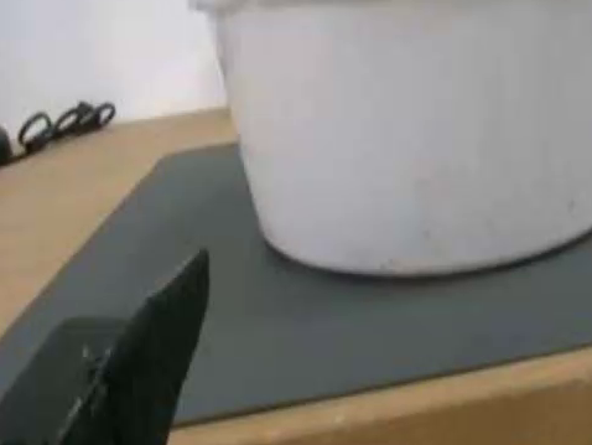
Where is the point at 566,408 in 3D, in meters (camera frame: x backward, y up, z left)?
(-0.176, -0.043, -0.085)

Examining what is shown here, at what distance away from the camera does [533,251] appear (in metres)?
0.238

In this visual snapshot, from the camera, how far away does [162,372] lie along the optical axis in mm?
111

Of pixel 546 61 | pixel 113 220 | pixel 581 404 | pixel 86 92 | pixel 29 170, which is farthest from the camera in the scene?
pixel 86 92

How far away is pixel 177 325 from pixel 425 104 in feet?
0.422

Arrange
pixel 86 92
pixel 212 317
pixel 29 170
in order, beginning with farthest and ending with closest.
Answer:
pixel 86 92, pixel 29 170, pixel 212 317

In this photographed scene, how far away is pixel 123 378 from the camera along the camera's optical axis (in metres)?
0.097

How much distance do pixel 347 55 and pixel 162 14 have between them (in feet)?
2.245

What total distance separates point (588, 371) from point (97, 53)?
79.9 centimetres

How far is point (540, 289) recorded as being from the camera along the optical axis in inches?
8.66

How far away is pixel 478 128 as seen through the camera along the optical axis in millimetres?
218

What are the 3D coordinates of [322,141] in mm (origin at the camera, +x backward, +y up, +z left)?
(-235, 23, -11)

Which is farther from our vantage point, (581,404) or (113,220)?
(113,220)

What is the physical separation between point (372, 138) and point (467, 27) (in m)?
0.045

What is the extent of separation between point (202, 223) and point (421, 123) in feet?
0.600

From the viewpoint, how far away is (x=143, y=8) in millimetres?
853

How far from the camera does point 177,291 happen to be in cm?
11.8

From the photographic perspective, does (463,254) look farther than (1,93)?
No

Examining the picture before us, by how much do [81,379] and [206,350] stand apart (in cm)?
14.1

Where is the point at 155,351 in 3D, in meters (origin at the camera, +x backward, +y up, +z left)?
(-0.108, -0.017, 0.024)

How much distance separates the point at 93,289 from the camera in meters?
0.304

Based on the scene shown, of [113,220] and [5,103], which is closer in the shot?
[113,220]

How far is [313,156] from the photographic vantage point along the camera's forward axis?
0.241m
